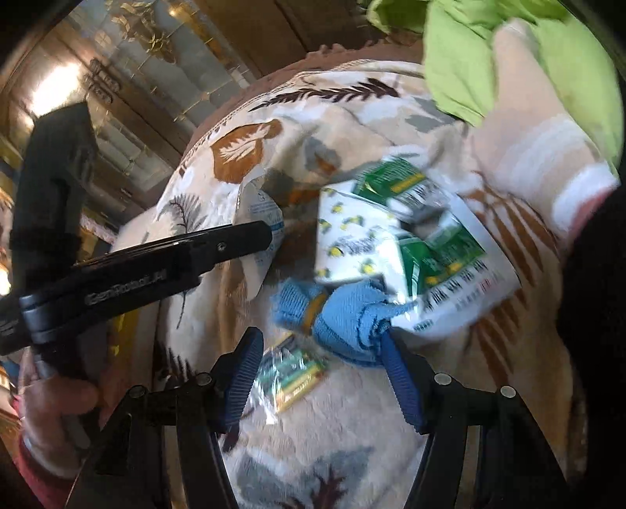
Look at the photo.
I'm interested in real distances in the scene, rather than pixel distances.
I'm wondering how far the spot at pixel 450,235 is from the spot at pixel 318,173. 12.9 cm
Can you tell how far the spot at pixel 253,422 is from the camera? 14.0 cm
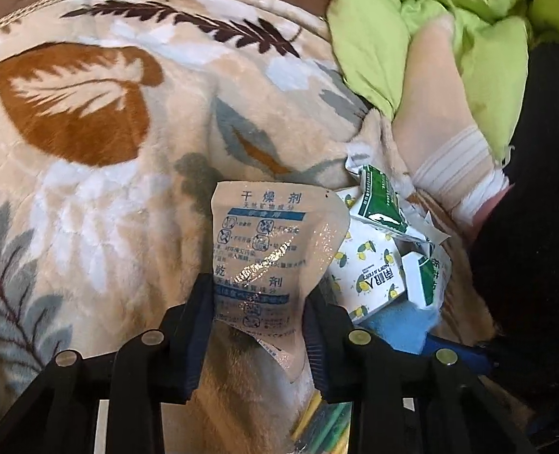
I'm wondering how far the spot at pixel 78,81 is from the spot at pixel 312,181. 17.0 cm
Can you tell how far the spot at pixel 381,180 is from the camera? 17.9 cm
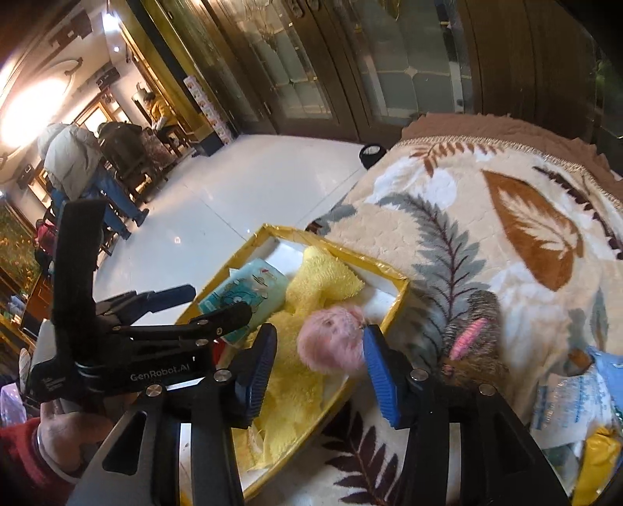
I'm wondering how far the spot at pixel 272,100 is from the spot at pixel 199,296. 166.8 cm
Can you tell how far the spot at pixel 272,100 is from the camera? 137.5 cm
